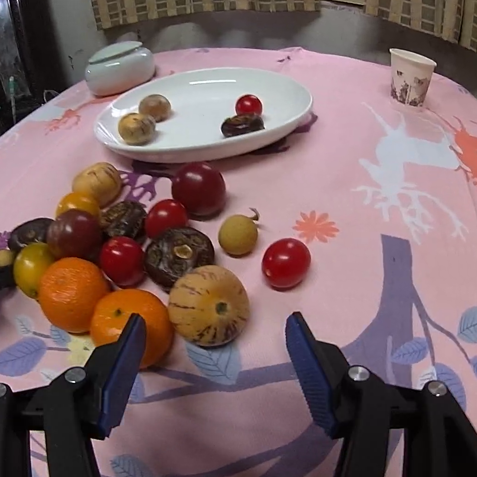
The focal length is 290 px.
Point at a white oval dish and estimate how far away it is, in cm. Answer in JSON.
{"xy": [202, 97], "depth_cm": 36.2}
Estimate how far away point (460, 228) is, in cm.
17.2
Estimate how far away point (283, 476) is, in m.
0.102
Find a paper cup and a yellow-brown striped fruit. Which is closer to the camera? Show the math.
Paper cup: at (410, 70), depth: about 26.2 cm
Yellow-brown striped fruit: at (209, 302), depth: about 13.4 cm
Comparison: 13.4 < 26.2
Answer: yellow-brown striped fruit
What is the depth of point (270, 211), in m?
0.214
